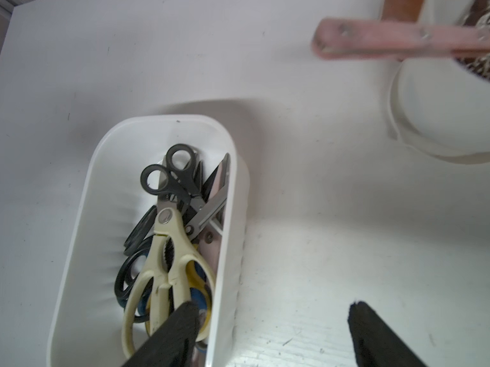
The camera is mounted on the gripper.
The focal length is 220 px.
Question: What is the remaining forward travel for the fingers to reach the scissors near (165, 262)?
Answer: 10 cm.

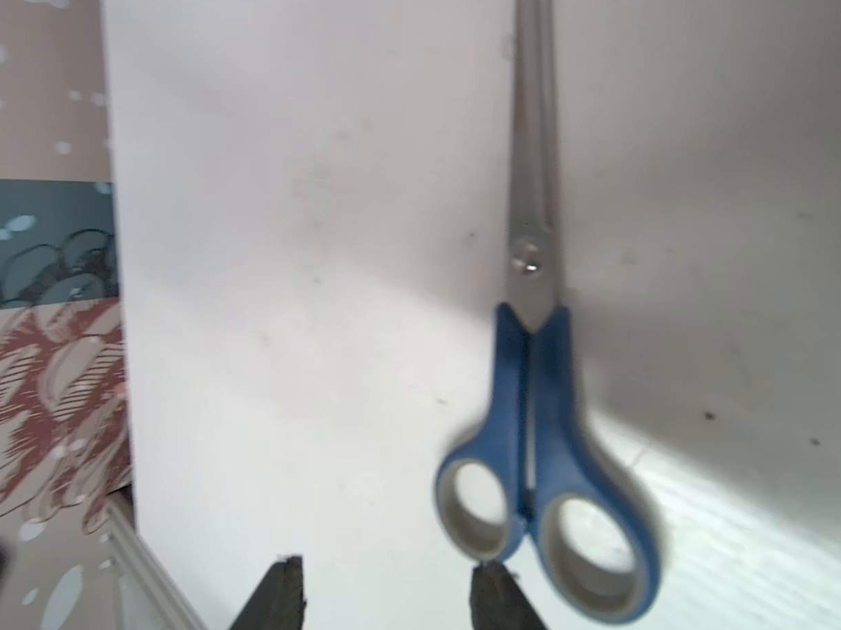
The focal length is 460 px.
Question: What is the remaining forward travel for the fingers to reach the blue scissors near (541, 413)?
Answer: 3 cm.

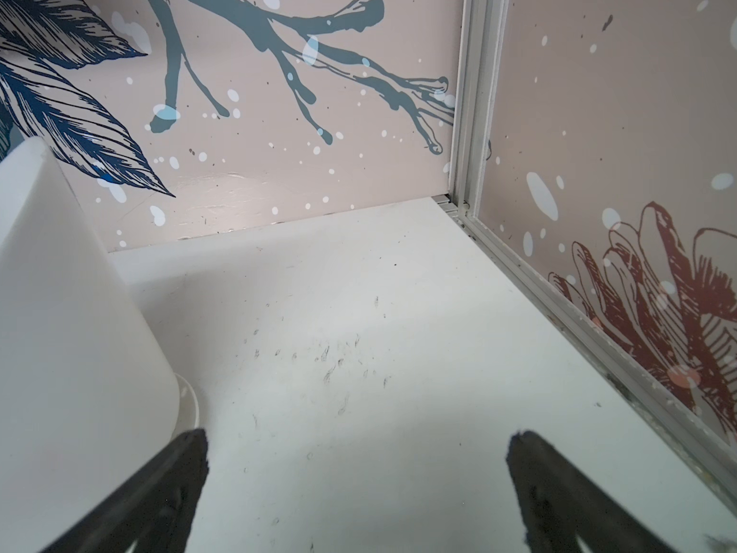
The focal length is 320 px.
Question: What is the remaining forward travel for the fingers to reach the tall white cup near (19, 327)?
Answer: 4 cm.

